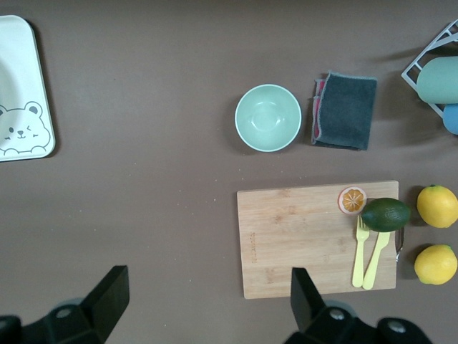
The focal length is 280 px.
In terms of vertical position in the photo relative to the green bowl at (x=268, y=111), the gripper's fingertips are further down.
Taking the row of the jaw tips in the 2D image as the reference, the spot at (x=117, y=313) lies below it.
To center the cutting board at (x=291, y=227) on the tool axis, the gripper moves 14 centimeters right and 10 centimeters down.
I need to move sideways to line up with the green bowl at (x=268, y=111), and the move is 9 centimeters right.
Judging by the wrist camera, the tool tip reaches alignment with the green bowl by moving up.
